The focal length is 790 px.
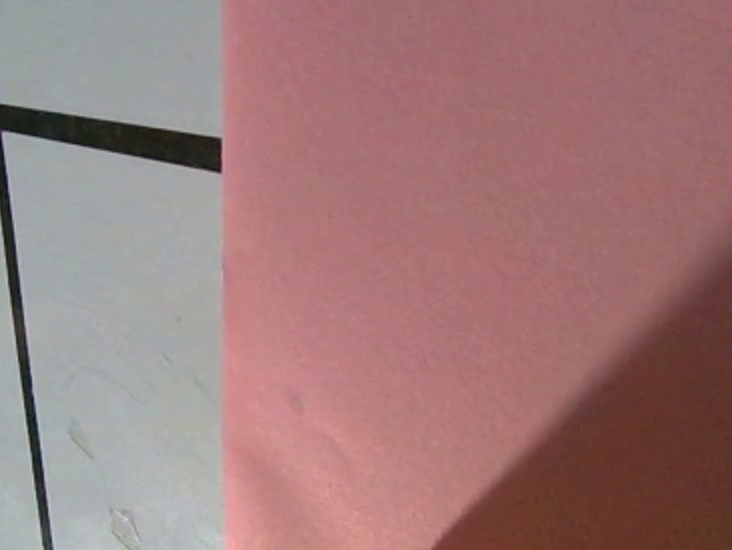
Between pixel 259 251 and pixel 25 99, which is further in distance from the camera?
pixel 25 99

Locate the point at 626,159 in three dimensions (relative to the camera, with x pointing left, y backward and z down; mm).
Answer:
(-20, -63, -9)

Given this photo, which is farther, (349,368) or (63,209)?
(63,209)

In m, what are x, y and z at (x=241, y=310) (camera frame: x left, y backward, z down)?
(0.015, -0.097, 0.004)

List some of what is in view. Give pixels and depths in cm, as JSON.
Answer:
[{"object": "pink paper", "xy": [590, 213], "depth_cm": 6.6}]

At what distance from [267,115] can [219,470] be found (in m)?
0.049

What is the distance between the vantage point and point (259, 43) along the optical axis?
8.6 cm

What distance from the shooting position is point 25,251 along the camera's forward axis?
0.129 m

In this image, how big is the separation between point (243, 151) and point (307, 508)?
0.044 meters

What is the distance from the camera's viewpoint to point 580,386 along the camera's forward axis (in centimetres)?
6.9

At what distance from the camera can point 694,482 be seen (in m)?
0.064

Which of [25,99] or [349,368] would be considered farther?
[25,99]

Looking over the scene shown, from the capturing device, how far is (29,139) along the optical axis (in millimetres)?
121

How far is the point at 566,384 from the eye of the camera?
0.070 metres

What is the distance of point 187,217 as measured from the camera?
10.0cm

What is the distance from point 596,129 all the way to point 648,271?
0.012m

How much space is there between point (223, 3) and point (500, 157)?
3.8 cm

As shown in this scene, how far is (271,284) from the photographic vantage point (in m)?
0.092
